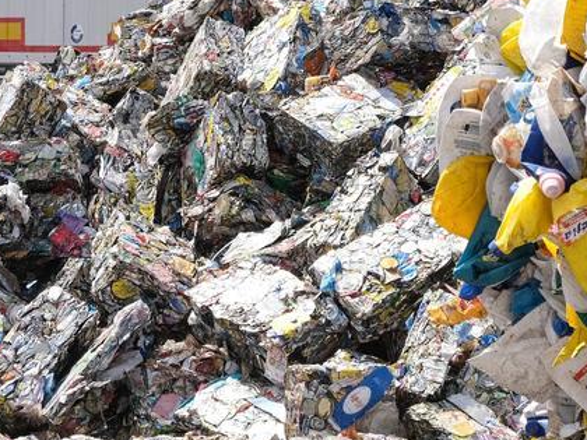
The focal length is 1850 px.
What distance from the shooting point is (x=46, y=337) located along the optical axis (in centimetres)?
735

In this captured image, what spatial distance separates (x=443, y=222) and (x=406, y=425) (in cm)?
170

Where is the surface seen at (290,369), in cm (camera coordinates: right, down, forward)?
(-1, 52, 657)

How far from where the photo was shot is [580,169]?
14.9 ft

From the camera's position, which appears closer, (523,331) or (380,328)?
(523,331)

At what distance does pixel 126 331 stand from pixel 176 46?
3.04m

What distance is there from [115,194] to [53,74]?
6.54 ft

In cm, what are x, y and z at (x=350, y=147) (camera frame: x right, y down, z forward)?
(25, -32, 815)

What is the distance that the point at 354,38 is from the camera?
354 inches

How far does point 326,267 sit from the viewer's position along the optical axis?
7.23 meters

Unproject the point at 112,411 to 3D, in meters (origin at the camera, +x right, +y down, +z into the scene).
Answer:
(-0.70, 0.74, 7.18)

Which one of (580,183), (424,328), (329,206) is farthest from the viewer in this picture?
(329,206)

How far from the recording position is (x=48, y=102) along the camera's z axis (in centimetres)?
915

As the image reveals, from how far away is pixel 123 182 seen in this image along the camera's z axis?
341 inches

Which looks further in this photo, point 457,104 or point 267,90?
point 267,90

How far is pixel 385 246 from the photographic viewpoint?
285 inches

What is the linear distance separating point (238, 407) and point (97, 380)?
0.64 metres

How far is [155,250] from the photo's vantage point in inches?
301

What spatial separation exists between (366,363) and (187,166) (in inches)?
90.8

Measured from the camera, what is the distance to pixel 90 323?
738 centimetres

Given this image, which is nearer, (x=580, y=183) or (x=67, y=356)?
(x=580, y=183)

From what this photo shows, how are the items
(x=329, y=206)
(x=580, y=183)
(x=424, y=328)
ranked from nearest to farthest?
(x=580, y=183) < (x=424, y=328) < (x=329, y=206)

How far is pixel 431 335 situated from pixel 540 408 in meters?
0.75
